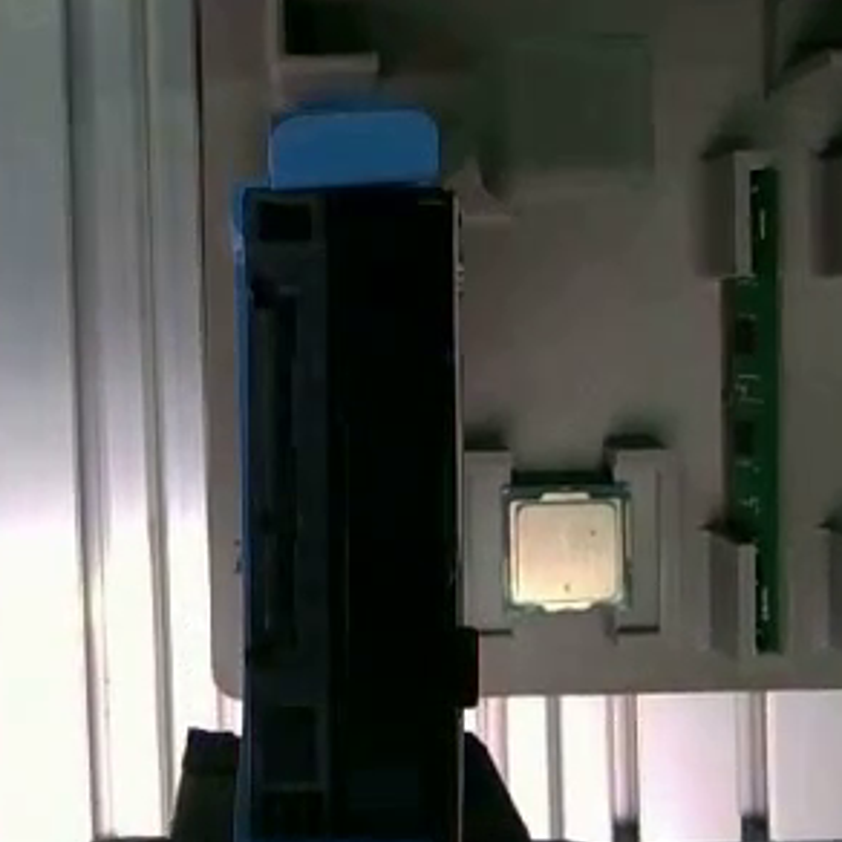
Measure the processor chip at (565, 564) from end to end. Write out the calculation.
Physical size ≈ 3.4 cm
Opposite edges: (565, 491), (565, 609)
Apparent size = 609 - 491 = 118 px
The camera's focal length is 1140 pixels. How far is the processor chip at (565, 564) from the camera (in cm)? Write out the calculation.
Distance from the camera = focal length × physical size / apparent size = 1140 × 3.4 / 118 = 32.8 cm
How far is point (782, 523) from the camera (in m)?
0.340
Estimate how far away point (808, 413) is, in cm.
34.0
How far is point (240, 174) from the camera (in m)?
0.342
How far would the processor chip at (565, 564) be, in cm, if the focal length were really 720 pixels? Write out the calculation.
Distance from the camera = focal length × physical size / apparent size = 720 × 3.4 / 118 = 20.7 cm
